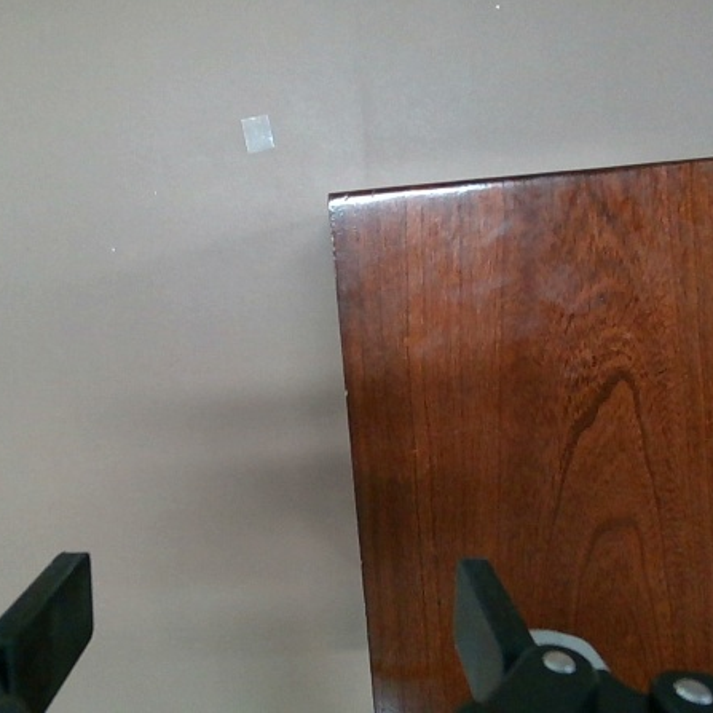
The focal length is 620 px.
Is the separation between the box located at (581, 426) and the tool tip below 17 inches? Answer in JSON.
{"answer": true}
